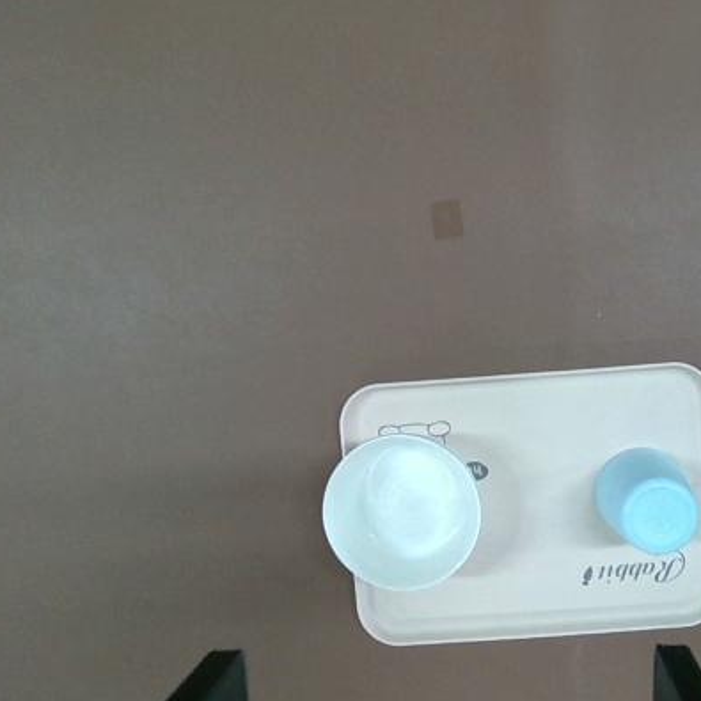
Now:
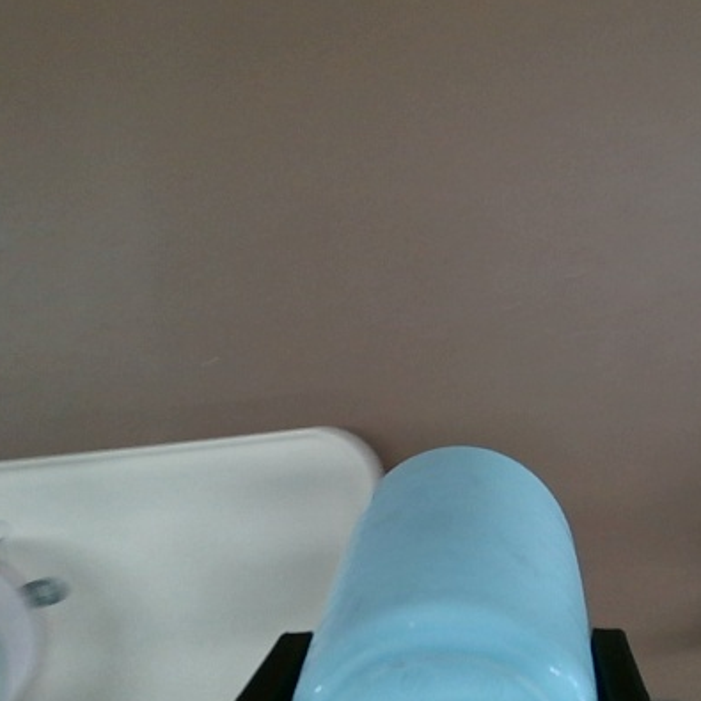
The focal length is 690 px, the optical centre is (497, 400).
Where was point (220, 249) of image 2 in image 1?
[612, 237]
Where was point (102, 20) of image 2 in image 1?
[543, 80]
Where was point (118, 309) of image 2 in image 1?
[538, 276]
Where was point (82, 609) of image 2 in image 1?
[498, 483]
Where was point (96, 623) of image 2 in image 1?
[507, 494]
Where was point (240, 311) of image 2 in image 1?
[622, 280]
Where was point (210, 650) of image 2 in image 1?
[584, 516]
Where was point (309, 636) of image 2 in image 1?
on the gripper
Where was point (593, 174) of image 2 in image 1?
out of view
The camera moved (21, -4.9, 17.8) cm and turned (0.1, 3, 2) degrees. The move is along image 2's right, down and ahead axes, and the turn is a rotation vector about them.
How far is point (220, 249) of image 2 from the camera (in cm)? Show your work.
In image 1: (612, 237)
Lens distortion: small
Without the rotation = (612, 237) rotated by (-0.1, -3, -2) degrees = (569, 236)
Shift in x = 569 - 220 = 349 px
Pixels from centre = 569 - 497 = 72 px
Depth = (focal length × move right - pixels from centre × move ahead) / shift = (690 × 21 - 72 × 17.8) / 349 = (14490 - 1281.6) / 349 = 13208.4 / 349 = 37.8 cm
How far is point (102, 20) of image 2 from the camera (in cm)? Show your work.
In image 1: (543, 80)
Lens distortion: small
Without the rotation = (543, 80) rotated by (-0.1, -3, -2) degrees = (496, 81)
Shift in x = 496 - 102 = 394 px
Pixels from centre = 496 - 497 = -1 px
Depth = (focal length × move right - pixels from centre × move ahead) / shift = (690 × 21 - (-1) × 17.8) / 394 = (14490 - (-17.8)) / 394 = 14507.8 / 394 = 36.8 cm
